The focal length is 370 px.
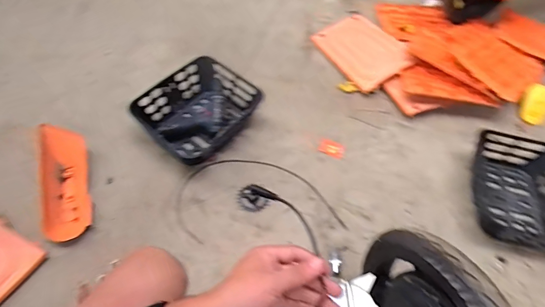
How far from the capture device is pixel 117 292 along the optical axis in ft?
1.439

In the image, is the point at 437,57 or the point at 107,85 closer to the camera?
the point at 107,85

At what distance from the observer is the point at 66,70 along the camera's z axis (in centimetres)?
122.6

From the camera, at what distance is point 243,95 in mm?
1180

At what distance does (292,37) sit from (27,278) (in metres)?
1.105

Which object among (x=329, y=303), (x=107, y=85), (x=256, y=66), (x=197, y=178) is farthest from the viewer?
(x=256, y=66)

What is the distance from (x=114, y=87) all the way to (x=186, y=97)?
0.220 meters

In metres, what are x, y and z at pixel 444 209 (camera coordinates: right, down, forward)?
(0.491, 0.160, 1.062)

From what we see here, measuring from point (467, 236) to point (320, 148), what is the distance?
471mm

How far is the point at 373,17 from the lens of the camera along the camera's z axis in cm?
151.3

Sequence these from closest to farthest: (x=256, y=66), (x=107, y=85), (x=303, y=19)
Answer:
(x=107, y=85), (x=256, y=66), (x=303, y=19)

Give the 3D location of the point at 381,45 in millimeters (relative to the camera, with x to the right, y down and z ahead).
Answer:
(405, -400, 1383)

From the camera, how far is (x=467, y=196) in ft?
3.574

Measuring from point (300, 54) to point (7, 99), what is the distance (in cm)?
98.5

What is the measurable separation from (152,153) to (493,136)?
1.026m

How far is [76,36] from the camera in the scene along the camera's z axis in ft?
4.711

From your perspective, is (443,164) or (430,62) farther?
(430,62)

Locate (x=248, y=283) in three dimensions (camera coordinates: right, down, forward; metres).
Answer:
(-0.024, 0.134, 0.382)

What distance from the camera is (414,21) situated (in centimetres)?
149.4

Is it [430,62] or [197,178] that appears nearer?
[197,178]

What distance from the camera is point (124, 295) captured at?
437mm

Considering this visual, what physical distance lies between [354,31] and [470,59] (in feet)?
1.387

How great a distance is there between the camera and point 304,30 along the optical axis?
1.420m
